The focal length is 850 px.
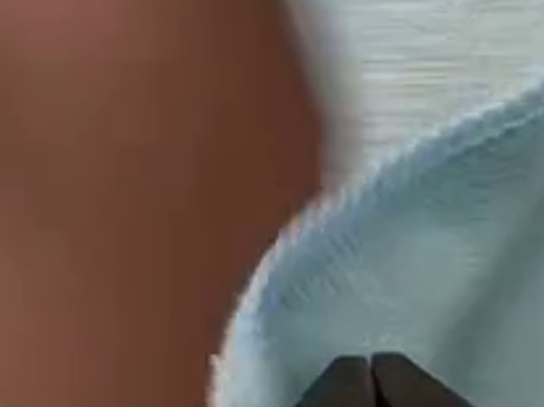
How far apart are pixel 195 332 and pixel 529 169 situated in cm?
6.8

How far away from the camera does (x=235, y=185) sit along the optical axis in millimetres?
172

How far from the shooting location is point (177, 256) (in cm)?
17.2

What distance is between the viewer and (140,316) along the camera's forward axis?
170 mm

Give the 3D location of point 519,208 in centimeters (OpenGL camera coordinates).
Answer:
(4.1, -0.1, -14.1)

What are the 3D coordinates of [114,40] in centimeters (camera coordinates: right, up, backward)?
(-3.8, 3.9, -20.6)

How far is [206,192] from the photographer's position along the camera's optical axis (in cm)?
17.5

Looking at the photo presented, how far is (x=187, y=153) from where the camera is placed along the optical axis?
0.18 meters

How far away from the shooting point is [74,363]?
0.17 meters

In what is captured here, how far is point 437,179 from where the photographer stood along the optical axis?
0.14 m

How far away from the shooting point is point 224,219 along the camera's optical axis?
0.17m

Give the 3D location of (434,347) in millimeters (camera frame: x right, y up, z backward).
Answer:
(26, -23, -136)

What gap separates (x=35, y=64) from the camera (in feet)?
0.71
